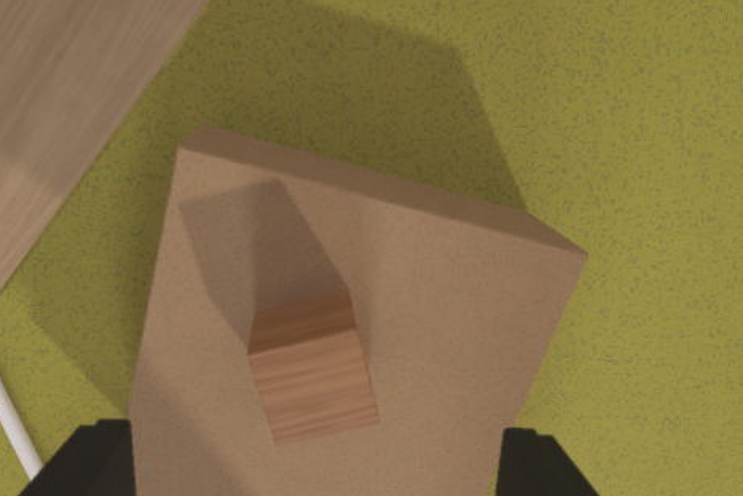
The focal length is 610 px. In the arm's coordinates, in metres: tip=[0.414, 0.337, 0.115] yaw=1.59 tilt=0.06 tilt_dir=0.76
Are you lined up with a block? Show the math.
Block: pixel (311, 369)
Where the gripper would land: (309, 264)
Error right in the image: about 0.001 m
Error up in the image: about -0.021 m
Image right, in the arm's axes = (cos(yaw), sin(yaw)) = (cos(1.59), sin(1.59)) = (-0.019, 1.000)
Image up, in the arm's axes = (-sin(yaw), cos(yaw)) = (-1.000, -0.019)
Move = error right * image right + error up * image up = 0.001 * (-0.019, 1.000) + (-0.021) * (-1.000, -0.019) = (0.021, 0.001) m
New position = tip + move = (0.414, 0.337) + (0.021, 0.001) = (0.435, 0.338) m
Distance to move = sqrt(0.021^2 + 0.001^2) = 0.021 m
Lined up (within 0.02 m)? 0.021 >= 0.02, so no
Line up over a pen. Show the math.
Pen: pixel (3, 407)
Where the gripper would land: (309, 264)
Error right in the image: about -0.134 m
Error up in the image: about -0.088 m
Image right, in the arm's axes = (cos(yaw), sin(yaw)) = (cos(1.59), sin(1.59)) = (-0.019, 1.000)
Image up, in the arm's axes = (-sin(yaw), cos(yaw)) = (-1.000, -0.019)
Move = error right * image right + error up * image up = -0.134 * (-0.019, 1.000) + (-0.088) * (-1.000, -0.019) = (0.091, -0.132) m
New position = tip + move = (0.414, 0.337) + (0.091, -0.132) = (0.505, 0.205) m
Distance to move = sqrt(0.091^2 + (-0.132)^2) = 0.160 m
Already lined up (within 0.02 m)? 0.160 >= 0.02, so no
